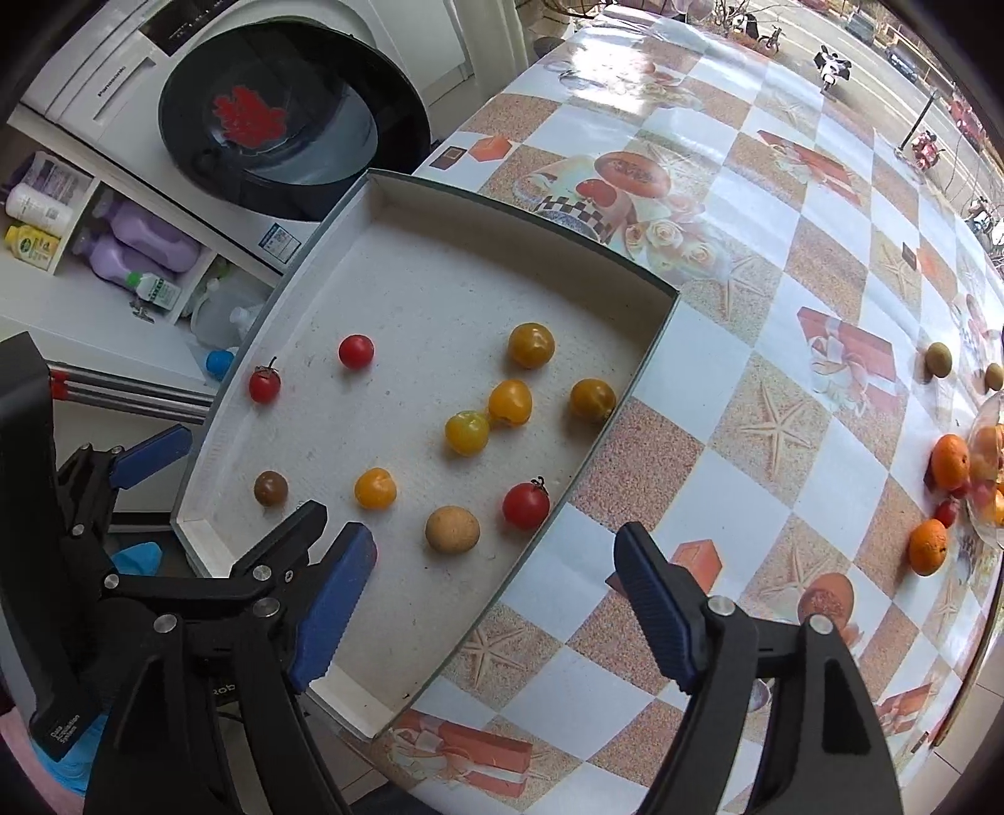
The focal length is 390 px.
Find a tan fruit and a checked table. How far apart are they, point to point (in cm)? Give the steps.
Tan fruit: at (452, 530), depth: about 17.2 cm
Checked table: at (785, 301), depth: about 17.2 cm
Difference across the image: about 22.9 cm
Depth difference = 17.2 - 17.2 = 0.0 cm
Distance = sqrt(difference across the image^2 + depth difference^2) = sqrt(22.9^2 + 0.0^2) = 22.9 cm
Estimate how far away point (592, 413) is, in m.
0.172
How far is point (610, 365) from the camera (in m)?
0.189
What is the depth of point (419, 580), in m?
0.193
